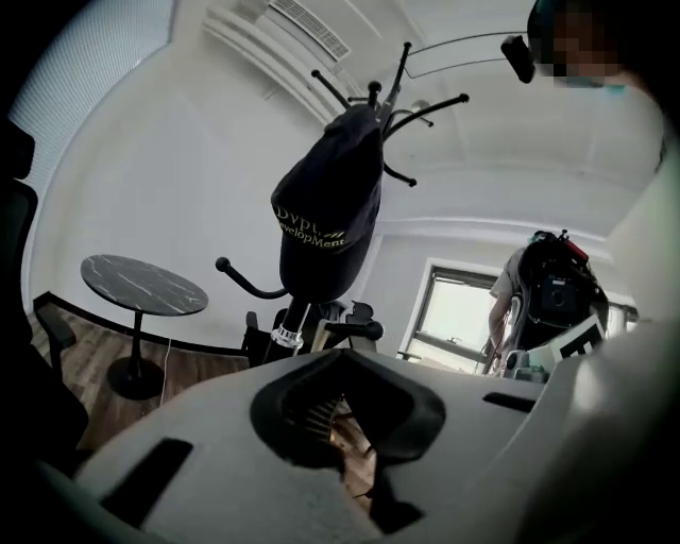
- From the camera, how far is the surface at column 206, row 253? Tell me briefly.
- 1.13 meters or so.
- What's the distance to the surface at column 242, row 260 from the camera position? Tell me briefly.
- Roughly 1.37 meters.
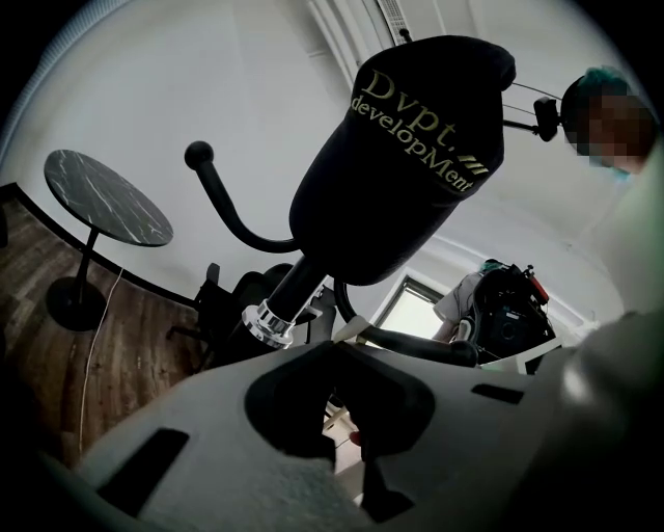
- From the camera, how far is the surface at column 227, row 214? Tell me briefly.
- 0.10 meters or so.
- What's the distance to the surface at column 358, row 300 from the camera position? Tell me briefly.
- Roughly 1.80 meters.
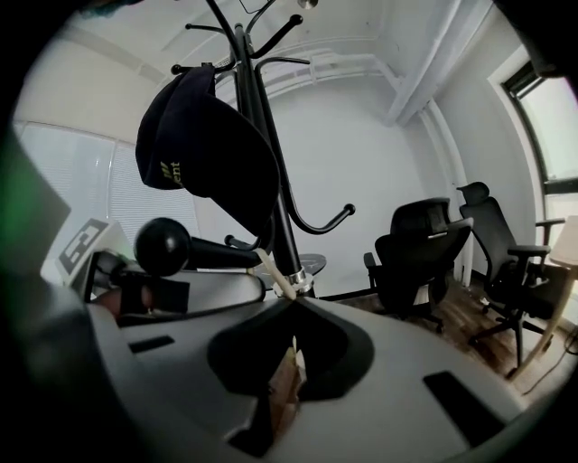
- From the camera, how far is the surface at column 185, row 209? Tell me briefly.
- 1.51 meters or so.
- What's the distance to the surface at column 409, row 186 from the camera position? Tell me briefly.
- Roughly 1.25 meters.
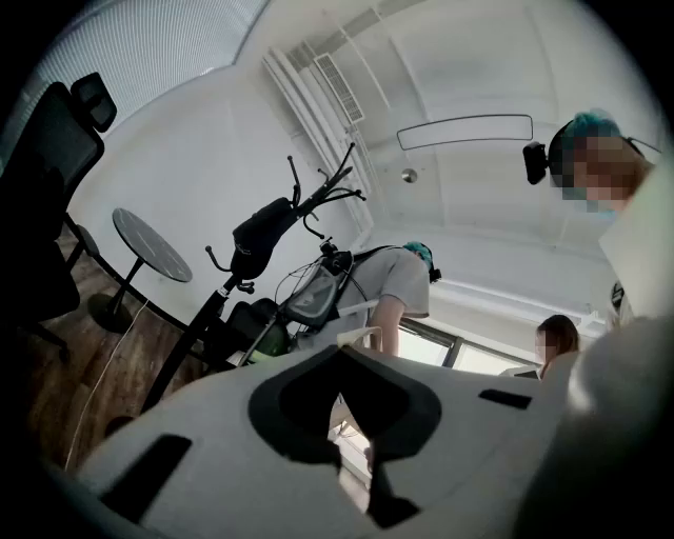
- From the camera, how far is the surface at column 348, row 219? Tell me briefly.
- 2.78 meters or so.
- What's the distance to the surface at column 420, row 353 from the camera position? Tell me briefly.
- Roughly 1.71 meters.
